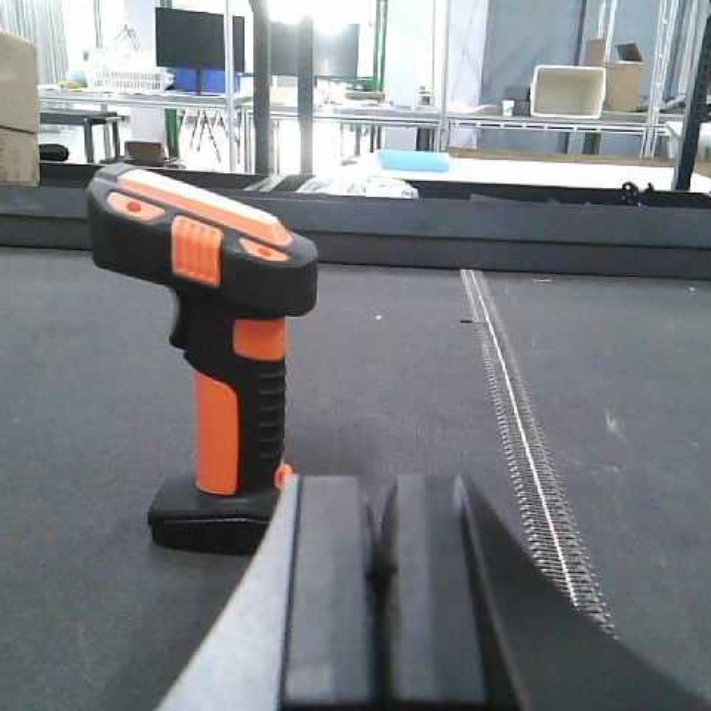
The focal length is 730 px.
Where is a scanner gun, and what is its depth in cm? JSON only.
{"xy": [222, 356], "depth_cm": 34.4}
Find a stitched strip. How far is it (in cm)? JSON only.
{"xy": [519, 400], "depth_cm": 56.2}
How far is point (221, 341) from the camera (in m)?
0.34
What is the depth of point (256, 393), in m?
0.35
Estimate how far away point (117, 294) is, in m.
0.78
